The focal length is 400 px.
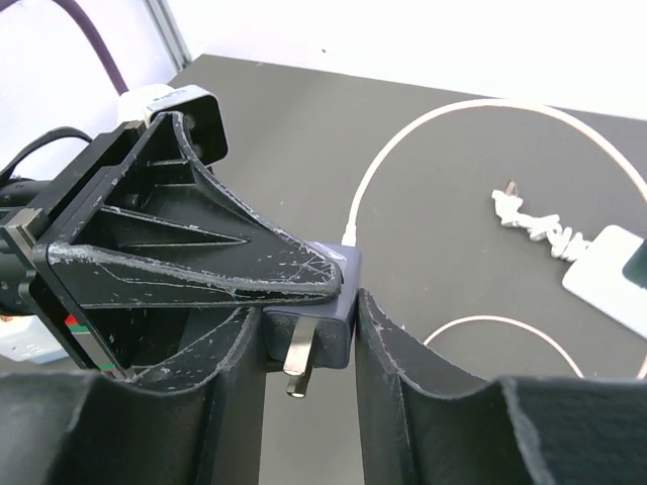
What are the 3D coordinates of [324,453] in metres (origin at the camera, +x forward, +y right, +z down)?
(0.335, 0.001, 0.177)

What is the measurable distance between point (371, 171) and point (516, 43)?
25.9 centimetres

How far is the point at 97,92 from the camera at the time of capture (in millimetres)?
703

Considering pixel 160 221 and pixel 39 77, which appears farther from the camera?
pixel 39 77

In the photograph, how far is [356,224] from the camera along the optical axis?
47.7cm

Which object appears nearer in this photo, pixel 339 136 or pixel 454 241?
pixel 454 241

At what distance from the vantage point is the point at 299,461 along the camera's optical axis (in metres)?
0.334

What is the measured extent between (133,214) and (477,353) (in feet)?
1.093

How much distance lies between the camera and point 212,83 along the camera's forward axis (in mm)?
728

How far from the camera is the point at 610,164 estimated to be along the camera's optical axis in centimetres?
47.6

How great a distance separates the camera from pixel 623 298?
349 millimetres

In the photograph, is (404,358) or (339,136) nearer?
(404,358)

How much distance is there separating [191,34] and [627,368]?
86.6 centimetres

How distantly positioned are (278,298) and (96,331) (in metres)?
0.063

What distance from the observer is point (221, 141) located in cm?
23.5

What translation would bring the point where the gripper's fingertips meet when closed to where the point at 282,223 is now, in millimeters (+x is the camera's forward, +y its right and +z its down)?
(346, -47, -48)

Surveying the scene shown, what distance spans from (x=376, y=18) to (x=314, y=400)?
535 millimetres

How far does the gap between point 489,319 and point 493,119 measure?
31.2 centimetres

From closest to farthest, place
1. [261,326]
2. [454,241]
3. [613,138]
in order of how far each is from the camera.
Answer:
[261,326], [454,241], [613,138]

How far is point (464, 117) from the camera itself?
0.566 meters

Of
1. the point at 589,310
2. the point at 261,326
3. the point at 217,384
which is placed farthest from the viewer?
the point at 589,310

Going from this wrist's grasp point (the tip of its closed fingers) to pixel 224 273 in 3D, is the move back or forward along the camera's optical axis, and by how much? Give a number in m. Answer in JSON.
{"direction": "back", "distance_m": 0.030}

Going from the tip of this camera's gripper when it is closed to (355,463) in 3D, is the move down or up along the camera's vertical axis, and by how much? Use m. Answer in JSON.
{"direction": "down", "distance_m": 0.161}

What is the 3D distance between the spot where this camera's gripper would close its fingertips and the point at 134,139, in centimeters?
10.8

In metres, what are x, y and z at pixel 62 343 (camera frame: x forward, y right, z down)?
(0.132, -0.088, 0.033)

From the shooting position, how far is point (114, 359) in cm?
13.6

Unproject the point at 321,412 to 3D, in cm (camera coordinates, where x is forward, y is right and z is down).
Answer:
(35.5, -0.1, 15.0)
